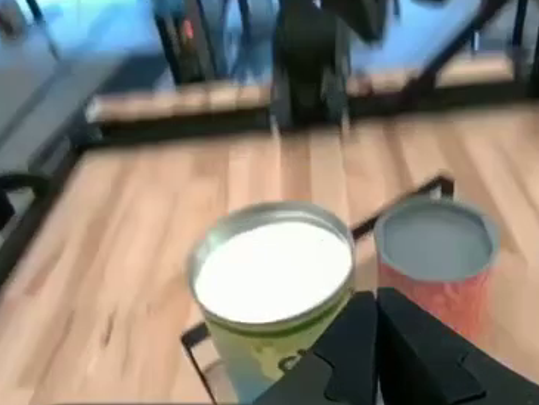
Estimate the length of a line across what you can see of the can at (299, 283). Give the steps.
Physical span ≈ 6.0 cm
Opposite edges: (207, 323), (352, 260)
Apparent span = sqrt((352 - 207)^2 + (323 - 260)^2) = 158 px
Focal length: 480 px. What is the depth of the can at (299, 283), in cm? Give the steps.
Depth = focal length * physical span / apparent span = 480 * 6.0 / 158 = 18.2 cm
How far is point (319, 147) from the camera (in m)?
0.713
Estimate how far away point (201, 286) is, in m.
0.185
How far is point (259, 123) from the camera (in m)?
0.765
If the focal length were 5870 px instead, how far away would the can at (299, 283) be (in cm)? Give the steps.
Depth = focal length * physical span / apparent span = 5870 * 6.0 / 158 = 222.9 cm
